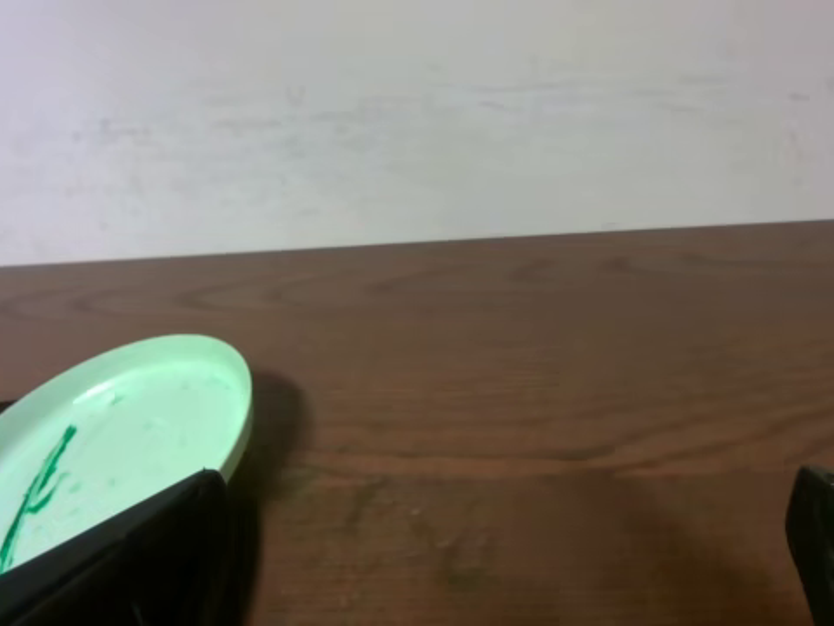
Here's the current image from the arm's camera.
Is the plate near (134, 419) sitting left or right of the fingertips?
Easy: left.
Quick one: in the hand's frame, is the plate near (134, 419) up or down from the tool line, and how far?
It's 136 millimeters down in the gripper's frame.
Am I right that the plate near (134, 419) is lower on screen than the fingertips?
No.
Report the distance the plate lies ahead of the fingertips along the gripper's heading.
216 millimeters more.
